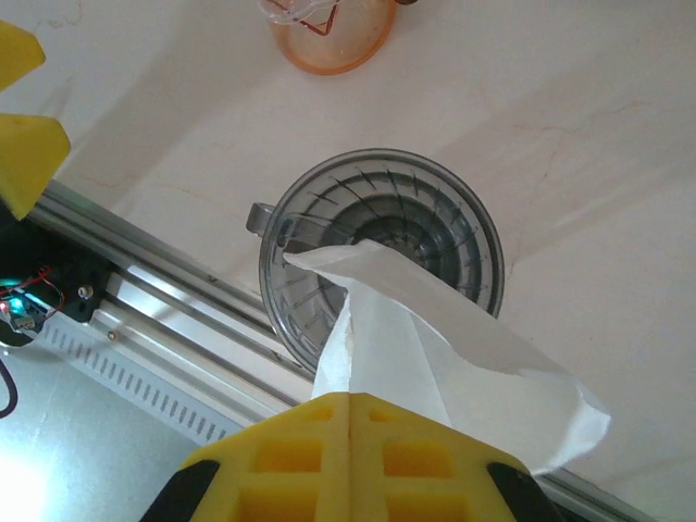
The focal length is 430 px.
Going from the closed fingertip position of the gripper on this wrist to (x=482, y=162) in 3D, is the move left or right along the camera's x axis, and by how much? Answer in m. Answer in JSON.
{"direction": "right", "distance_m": 0.105}

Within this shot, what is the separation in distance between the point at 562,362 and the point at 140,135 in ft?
1.37

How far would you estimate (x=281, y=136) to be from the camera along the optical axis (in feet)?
1.21

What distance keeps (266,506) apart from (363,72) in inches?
13.71

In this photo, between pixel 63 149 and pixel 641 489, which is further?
pixel 641 489

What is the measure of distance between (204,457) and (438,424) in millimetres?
39

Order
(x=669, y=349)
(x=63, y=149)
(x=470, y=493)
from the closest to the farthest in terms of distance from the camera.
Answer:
1. (x=470, y=493)
2. (x=63, y=149)
3. (x=669, y=349)

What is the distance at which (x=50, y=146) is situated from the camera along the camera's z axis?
0.17m

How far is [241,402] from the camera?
0.39 metres

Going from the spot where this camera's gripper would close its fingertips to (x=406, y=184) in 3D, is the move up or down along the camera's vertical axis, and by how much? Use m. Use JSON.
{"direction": "up", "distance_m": 0.066}

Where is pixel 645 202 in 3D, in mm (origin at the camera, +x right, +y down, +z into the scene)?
(216, -42, 305)

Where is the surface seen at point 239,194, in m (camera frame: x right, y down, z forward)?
(-0.095, -0.060, 0.382)

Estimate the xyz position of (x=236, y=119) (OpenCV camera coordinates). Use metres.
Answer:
(-0.097, -0.126, 0.379)

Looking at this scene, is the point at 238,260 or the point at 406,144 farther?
the point at 238,260

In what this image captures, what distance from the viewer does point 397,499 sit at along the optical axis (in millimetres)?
58

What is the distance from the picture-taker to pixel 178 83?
0.39 m

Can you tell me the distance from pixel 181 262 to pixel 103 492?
257 mm

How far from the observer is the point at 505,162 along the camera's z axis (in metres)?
0.33

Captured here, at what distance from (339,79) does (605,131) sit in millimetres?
208

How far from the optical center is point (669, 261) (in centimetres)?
30.3

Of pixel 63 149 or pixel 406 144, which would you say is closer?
pixel 63 149

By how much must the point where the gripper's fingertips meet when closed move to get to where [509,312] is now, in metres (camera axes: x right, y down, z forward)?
(0.126, 0.006, 0.237)

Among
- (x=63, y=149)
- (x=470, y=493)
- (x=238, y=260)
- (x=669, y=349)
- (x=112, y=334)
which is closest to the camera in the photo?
(x=470, y=493)

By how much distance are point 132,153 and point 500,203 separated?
1.113ft

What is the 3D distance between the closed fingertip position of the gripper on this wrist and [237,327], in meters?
0.31

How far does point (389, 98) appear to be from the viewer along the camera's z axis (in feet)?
1.14

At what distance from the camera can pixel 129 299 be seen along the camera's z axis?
416mm
